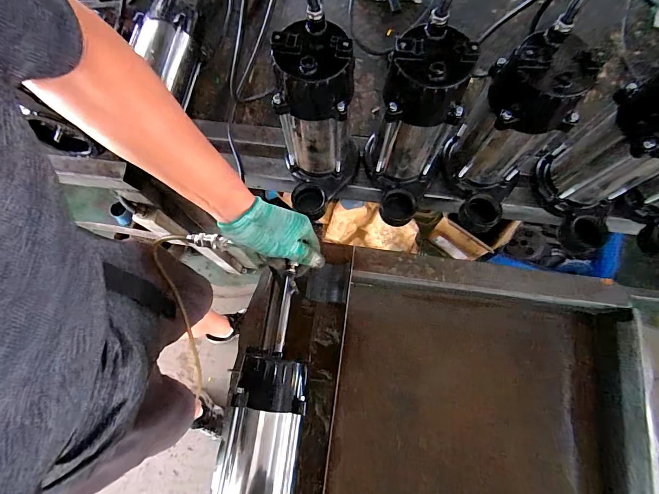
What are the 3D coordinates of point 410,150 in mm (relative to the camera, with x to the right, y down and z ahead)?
(109, -130, 460)

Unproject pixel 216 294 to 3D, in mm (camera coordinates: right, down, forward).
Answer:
(-431, 181, 1300)

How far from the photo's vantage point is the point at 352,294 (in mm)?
748

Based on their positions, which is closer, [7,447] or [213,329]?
[7,447]

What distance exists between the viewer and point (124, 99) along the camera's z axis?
327 mm

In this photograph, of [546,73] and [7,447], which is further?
[546,73]

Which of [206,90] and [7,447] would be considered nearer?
[7,447]

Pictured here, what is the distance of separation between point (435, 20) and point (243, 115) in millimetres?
380

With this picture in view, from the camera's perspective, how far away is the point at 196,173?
38.0cm

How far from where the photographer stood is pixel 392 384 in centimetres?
67.9

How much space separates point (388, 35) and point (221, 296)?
102.4 cm

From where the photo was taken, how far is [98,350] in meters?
0.32

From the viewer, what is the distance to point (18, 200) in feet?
0.72

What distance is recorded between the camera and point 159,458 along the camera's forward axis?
3.679ft

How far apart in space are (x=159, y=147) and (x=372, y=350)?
0.55m

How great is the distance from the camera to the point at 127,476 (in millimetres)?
1107

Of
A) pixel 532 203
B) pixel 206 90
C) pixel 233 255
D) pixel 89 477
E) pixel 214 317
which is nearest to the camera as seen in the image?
pixel 89 477

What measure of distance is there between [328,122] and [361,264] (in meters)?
0.22

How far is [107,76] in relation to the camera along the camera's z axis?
321 millimetres

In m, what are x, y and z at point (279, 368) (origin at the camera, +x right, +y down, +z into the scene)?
(-0.061, 0.148, 0.416)

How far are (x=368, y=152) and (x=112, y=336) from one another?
0.45 meters

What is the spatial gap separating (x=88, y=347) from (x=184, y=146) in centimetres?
21.5

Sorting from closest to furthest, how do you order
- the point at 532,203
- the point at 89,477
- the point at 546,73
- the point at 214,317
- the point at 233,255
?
the point at 546,73
the point at 89,477
the point at 532,203
the point at 214,317
the point at 233,255
